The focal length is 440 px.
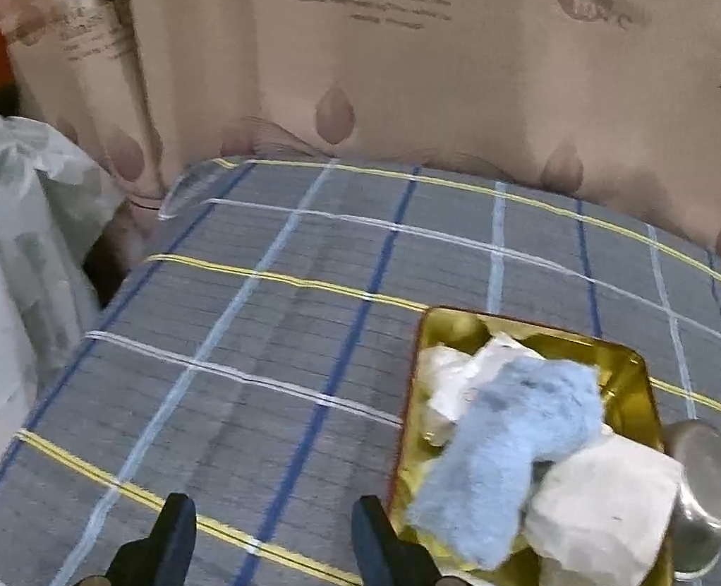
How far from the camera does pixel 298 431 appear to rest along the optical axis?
266 millimetres

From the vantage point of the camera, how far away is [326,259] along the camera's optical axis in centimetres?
40.0

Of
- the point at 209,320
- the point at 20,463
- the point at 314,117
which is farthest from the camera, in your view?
the point at 314,117

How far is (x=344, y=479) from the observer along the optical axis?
0.24 meters

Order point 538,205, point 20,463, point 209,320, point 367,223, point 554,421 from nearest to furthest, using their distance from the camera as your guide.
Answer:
point 554,421 < point 20,463 < point 209,320 < point 367,223 < point 538,205

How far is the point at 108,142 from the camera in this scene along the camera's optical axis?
478mm

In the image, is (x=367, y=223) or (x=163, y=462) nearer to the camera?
(x=163, y=462)

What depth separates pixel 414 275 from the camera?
1.264 ft

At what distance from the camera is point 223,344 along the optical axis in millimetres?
320

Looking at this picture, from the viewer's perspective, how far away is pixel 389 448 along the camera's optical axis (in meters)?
0.26

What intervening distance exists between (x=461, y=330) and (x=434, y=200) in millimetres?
223

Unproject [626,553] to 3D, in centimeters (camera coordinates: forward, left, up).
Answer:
(13.7, -12.3, -9.9)

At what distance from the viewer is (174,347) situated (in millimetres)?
316

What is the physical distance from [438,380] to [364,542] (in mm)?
171

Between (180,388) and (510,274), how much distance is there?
0.30m

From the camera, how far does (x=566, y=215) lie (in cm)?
47.4

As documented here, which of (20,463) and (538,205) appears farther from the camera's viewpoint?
(538,205)

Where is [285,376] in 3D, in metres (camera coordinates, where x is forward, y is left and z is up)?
(0.299, 0.053, -0.059)

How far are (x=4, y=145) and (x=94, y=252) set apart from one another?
0.33 metres

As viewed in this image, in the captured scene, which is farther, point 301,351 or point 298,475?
point 301,351

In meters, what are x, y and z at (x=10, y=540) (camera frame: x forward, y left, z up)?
(0.181, 0.229, -0.156)

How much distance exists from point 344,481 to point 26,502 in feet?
0.73

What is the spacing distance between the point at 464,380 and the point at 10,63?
82.4 cm
